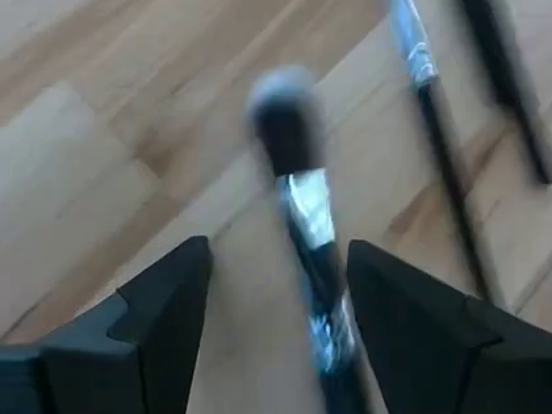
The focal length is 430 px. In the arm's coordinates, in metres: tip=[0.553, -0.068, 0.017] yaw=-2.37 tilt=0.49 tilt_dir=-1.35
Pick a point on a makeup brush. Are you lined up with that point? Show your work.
Makeup brush: at (301, 226)
Where the gripper would land: (284, 262)
Error right in the image ≈ 0.003 m
Error up in the image ≈ 0.009 m
Image right, in the arm's axes = (cos(yaw), sin(yaw)) = (cos(-2.37), sin(-2.37)) = (-0.717, -0.697)
Image up, in the arm's axes = (-sin(yaw), cos(yaw)) = (0.697, -0.717)
Move = error right · image right + error up · image up = 0.003 · (-0.717, -0.697) + 0.009 · (0.697, -0.717) = (0.004, -0.009) m
Target = tip + move = (0.553, -0.068) + (0.004, -0.009) = (0.557, -0.077) m
Length of the move = √(0.004² + (-0.009)²) = 0.010 m
Lined up (within 0.02 m)? 0.010 < 0.02, so yes
